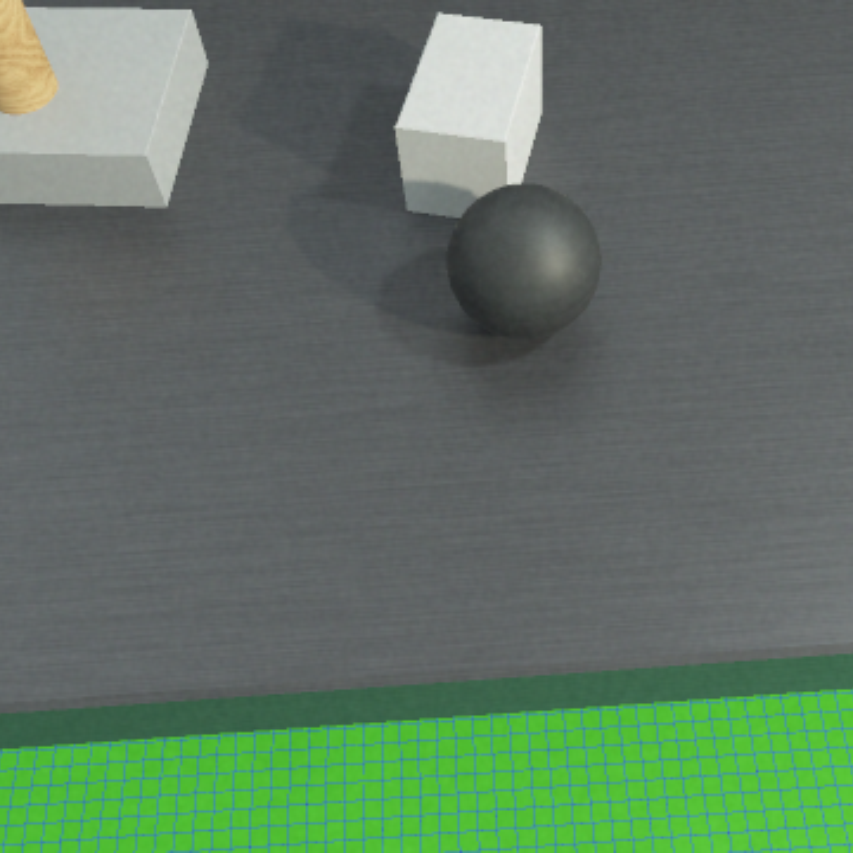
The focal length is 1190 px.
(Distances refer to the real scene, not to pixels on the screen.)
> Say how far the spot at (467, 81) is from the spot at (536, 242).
69 millimetres
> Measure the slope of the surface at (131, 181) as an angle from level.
90 degrees
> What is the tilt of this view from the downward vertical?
33 degrees
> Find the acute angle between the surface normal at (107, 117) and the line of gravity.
0 degrees
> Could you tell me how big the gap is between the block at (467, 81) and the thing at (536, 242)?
12 millimetres
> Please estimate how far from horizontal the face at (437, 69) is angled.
0 degrees
